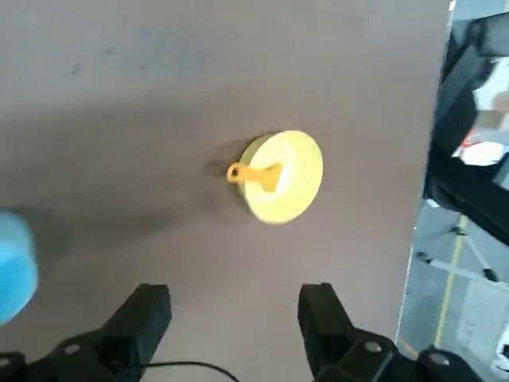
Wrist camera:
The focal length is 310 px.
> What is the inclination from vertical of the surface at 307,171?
about 18°
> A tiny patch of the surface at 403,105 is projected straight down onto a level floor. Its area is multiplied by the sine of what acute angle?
about 90°
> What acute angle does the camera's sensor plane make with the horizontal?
about 36°
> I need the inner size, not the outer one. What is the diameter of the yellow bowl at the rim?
about 11.2 cm
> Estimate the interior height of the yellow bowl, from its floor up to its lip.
about 4.3 cm
